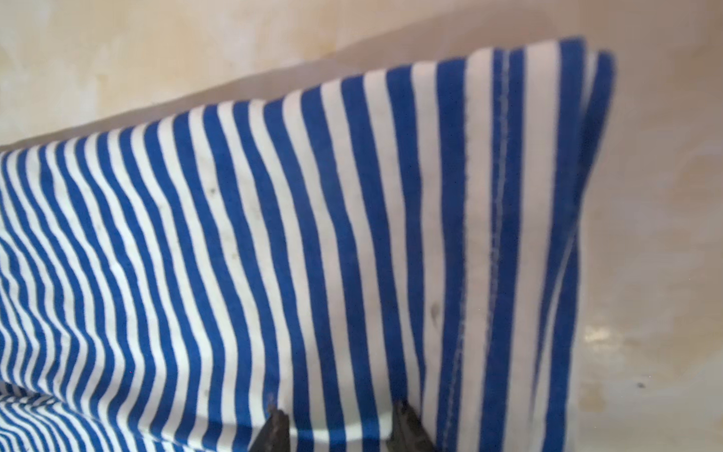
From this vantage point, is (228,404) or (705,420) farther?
(228,404)

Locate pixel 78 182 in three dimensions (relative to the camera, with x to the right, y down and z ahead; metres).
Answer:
(-0.089, -0.013, 0.101)

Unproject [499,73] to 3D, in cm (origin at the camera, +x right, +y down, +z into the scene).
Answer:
(2.8, -2.8, 7.1)

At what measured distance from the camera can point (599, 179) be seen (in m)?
0.073

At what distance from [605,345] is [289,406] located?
8.5 cm

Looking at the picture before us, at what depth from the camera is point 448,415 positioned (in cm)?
8.6

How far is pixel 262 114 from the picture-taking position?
0.084 m

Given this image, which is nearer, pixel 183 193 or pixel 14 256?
pixel 183 193

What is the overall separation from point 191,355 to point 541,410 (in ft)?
0.345

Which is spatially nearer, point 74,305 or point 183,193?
point 183,193

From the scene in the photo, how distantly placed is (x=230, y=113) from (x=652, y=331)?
109 mm

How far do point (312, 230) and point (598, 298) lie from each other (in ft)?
0.224

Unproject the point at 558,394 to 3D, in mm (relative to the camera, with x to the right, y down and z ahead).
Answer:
(47, 38, 83)

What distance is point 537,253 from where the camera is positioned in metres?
0.076

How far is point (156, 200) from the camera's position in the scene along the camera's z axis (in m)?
0.097

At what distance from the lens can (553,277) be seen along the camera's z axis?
7.7 cm

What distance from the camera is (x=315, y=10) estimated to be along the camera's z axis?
0.079 m

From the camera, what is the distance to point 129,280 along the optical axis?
4.23 inches

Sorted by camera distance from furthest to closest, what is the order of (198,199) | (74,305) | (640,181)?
(74,305) > (198,199) > (640,181)

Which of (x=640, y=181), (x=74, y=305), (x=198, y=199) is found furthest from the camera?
(x=74, y=305)

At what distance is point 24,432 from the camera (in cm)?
14.5

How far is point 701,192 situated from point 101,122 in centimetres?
15.1

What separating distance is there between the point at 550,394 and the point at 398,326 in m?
0.039
